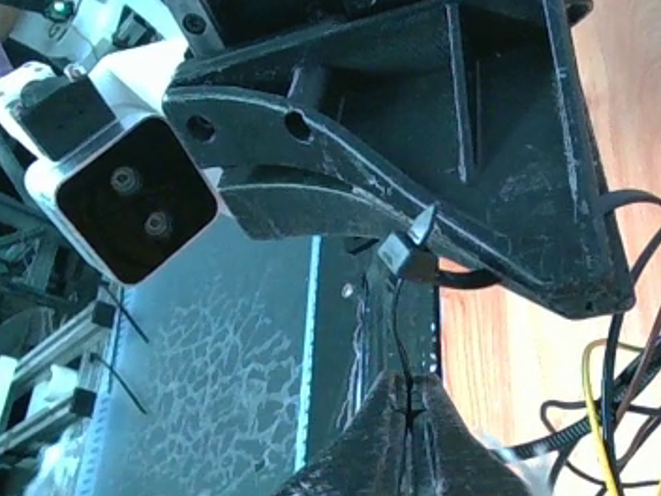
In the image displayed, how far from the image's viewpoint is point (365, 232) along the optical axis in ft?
0.614

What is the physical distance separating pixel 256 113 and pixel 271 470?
0.389 m

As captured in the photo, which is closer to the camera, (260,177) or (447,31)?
(447,31)

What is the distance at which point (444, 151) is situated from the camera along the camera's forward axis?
0.156 metres

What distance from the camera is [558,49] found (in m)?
0.151

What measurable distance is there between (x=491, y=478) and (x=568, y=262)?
0.049 meters

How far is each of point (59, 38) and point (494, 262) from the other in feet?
4.893

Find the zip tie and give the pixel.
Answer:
(399, 254)

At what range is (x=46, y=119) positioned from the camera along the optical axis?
0.710 ft

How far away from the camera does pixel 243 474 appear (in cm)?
54.2

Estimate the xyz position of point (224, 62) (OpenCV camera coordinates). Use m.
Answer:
(-0.026, -0.046, 0.188)

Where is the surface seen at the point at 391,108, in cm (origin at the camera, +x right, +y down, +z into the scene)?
(1.5, -3.3, 17.5)

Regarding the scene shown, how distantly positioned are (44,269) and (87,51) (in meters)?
2.380

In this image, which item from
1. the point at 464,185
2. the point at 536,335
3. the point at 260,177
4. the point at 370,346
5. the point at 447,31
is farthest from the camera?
the point at 370,346

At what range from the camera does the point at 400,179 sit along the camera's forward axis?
0.150m

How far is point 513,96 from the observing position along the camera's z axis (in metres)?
0.158

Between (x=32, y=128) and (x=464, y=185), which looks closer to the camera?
(x=464, y=185)

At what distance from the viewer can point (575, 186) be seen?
133 millimetres
